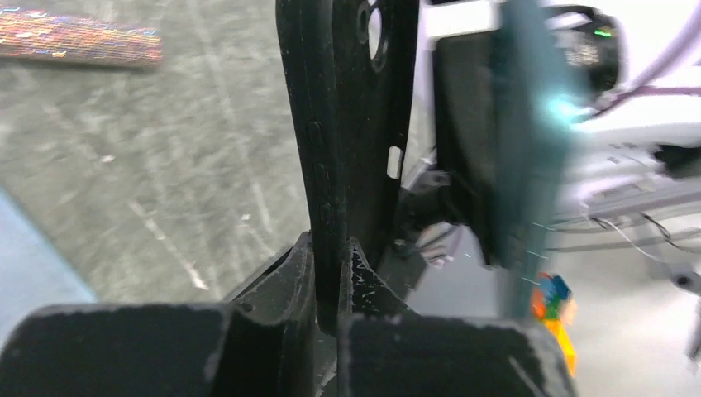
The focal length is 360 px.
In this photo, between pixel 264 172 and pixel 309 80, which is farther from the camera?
pixel 264 172

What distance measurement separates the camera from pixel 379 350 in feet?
0.105

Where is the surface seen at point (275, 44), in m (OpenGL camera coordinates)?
(-0.107, 0.226, -0.513)

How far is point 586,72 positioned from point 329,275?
25.5 centimetres

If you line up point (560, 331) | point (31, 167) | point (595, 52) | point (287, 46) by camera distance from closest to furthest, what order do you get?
1. point (287, 46)
2. point (595, 52)
3. point (31, 167)
4. point (560, 331)

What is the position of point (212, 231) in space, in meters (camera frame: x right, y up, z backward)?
(-0.141, -0.031, -0.369)

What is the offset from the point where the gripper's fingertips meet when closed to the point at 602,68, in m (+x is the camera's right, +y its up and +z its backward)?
(0.183, 0.110, -0.098)

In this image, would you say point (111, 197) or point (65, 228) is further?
point (111, 197)

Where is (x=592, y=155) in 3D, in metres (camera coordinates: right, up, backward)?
(0.285, 0.054, -0.415)

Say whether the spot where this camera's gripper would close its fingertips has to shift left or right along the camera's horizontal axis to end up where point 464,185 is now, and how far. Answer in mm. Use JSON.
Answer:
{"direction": "right", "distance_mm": 71}

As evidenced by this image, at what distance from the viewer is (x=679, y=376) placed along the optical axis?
3.589 feet

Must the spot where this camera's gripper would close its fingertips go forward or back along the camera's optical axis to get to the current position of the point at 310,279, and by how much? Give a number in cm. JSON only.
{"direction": "back", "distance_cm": 5.1}

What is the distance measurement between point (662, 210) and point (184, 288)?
821 mm

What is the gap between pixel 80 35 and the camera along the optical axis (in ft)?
0.985

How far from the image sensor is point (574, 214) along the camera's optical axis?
0.749m

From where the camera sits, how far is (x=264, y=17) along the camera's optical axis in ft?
1.683

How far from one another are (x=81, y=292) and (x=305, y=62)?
0.970ft

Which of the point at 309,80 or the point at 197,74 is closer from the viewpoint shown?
the point at 309,80

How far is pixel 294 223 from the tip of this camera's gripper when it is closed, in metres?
0.302

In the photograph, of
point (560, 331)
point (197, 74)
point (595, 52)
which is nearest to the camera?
point (595, 52)

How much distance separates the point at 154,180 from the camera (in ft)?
1.123

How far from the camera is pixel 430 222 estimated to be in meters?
0.585

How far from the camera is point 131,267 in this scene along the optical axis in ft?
1.012

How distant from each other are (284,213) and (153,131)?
0.167 m

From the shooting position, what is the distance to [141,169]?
0.337 m

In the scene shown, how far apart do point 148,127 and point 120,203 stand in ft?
0.276

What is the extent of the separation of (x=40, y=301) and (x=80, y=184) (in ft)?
0.316
